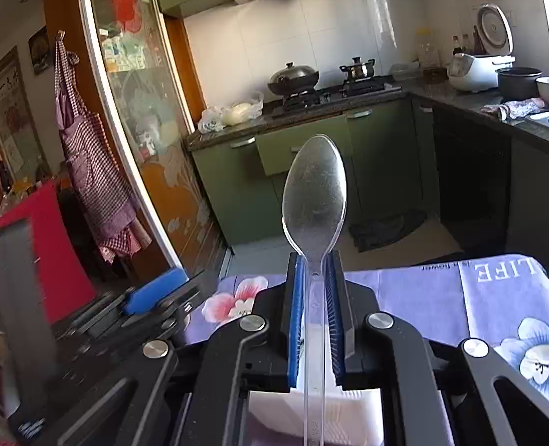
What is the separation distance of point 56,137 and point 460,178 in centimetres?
311.1

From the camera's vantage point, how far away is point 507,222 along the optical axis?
2.740 ft

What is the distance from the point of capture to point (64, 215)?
1.917 meters

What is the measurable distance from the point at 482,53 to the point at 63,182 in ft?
9.095

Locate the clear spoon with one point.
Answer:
(315,204)

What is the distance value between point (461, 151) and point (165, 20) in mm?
1817

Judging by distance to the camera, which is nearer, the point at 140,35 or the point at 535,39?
the point at 535,39

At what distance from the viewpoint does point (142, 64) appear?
130.2 centimetres

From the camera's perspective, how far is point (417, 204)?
1786 mm

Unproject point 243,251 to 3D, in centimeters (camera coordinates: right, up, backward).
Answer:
(-20.5, -19.3, -205.7)

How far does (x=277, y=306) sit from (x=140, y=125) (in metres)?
1.404

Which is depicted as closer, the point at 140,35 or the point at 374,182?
the point at 140,35

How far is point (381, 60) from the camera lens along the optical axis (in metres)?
1.864

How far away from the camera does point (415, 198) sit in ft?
5.784

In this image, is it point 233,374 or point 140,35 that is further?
point 140,35

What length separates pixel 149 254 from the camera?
54.61 inches

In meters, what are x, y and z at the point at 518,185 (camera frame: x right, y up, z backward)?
(0.734, 0.095, -0.719)

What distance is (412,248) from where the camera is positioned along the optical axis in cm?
158.8
